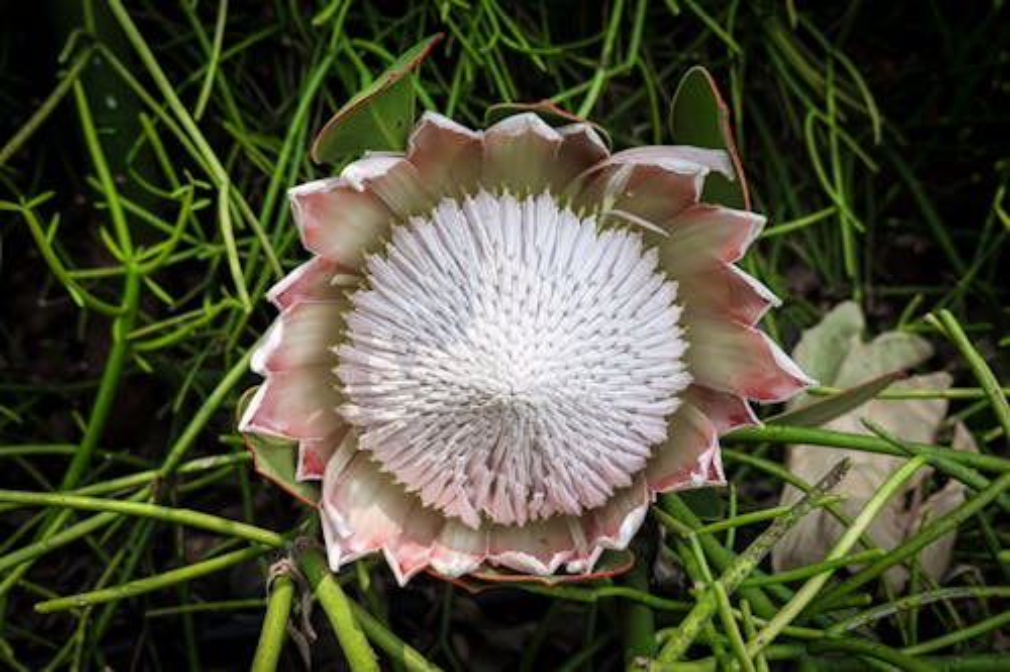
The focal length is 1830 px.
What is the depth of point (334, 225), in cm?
52.3
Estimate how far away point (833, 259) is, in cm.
71.2
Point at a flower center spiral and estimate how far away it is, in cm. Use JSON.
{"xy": [510, 360], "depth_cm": 51.5}
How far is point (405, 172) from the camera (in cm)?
52.6
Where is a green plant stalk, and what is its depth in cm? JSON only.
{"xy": [150, 582], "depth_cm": 52.7}
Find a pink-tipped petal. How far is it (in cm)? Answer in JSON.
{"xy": [639, 188], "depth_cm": 53.0}
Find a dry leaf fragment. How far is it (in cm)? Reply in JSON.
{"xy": [869, 469], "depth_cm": 63.7}
